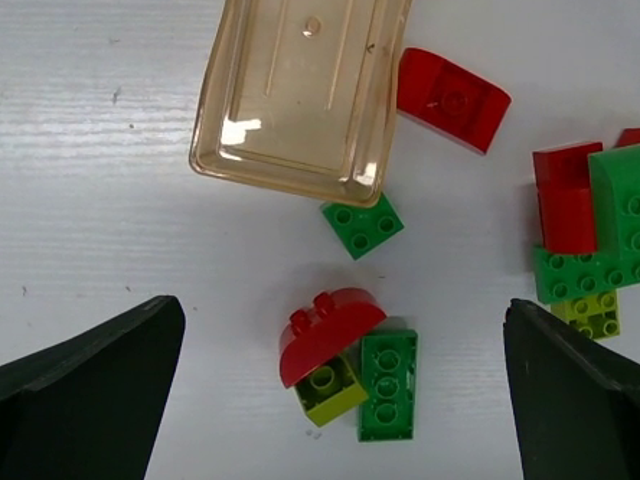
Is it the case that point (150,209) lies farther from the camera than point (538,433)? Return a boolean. True
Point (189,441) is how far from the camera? 0.322 m from the camera.
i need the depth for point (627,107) Maybe 0.310 m.
